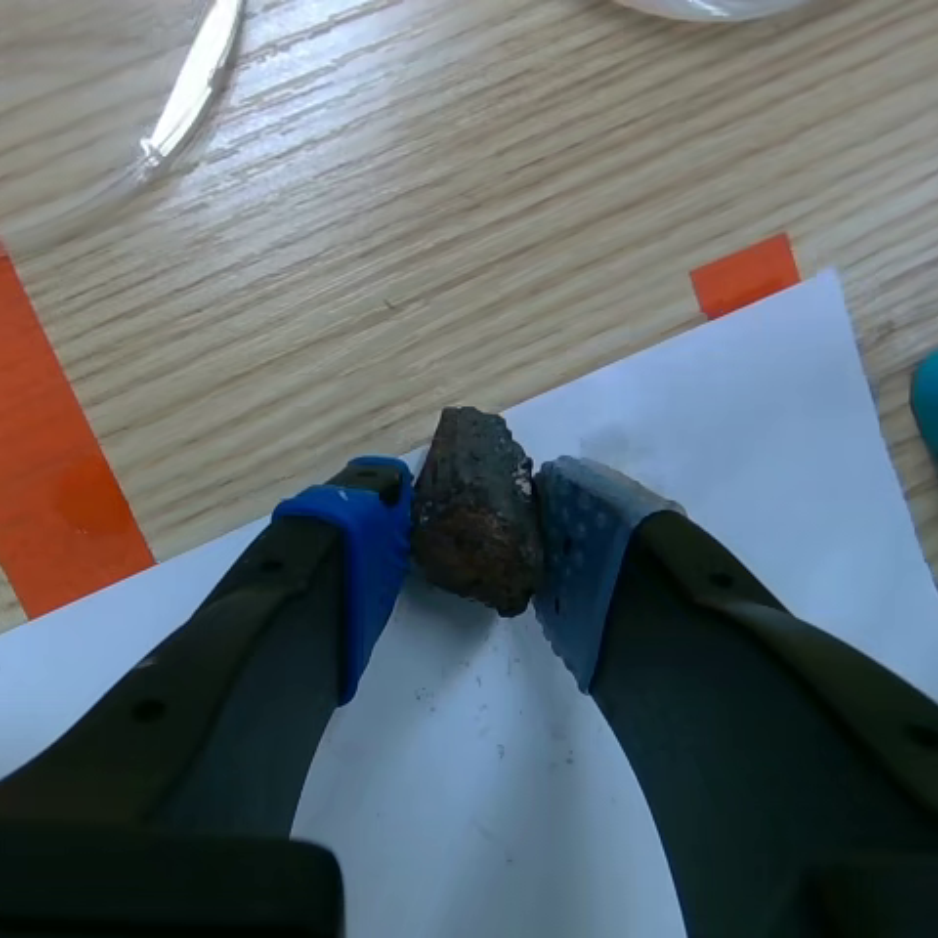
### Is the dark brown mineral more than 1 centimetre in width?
yes

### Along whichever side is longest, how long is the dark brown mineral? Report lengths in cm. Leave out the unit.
3.0

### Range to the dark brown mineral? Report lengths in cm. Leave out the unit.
11.7

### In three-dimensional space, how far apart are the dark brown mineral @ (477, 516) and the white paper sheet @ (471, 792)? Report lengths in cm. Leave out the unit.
4.6

